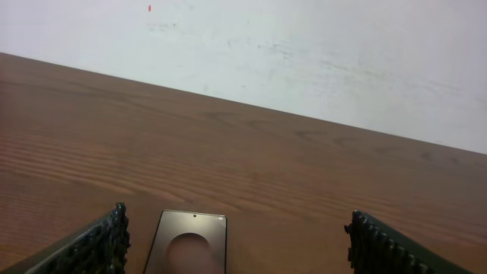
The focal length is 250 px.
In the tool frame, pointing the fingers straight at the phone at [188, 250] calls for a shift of 60 mm to the left and 150 mm down.
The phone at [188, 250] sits 197 mm from the gripper's fingertips.
